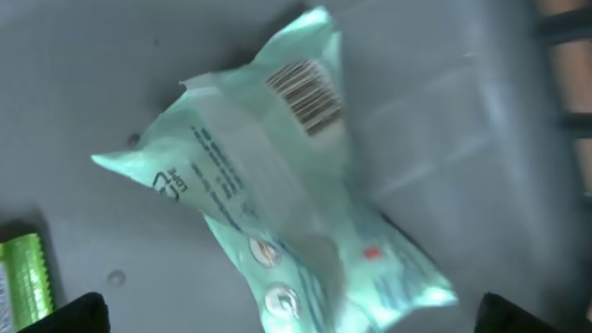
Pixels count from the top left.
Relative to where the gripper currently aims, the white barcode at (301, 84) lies 0.6 centimetres right and 4.5 centimetres up.
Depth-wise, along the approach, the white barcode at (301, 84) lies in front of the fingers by 5.5 centimetres.
